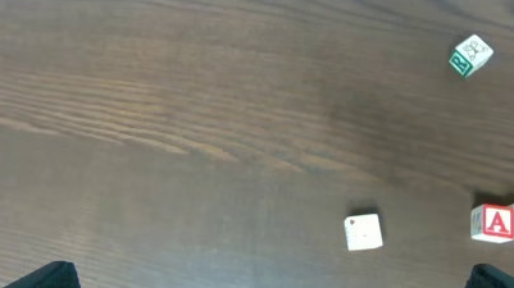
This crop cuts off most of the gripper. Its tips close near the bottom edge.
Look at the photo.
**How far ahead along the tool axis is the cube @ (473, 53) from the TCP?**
38.0cm

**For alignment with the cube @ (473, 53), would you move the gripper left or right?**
right

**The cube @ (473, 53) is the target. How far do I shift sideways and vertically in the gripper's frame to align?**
right by 22.6cm, down by 4.5cm

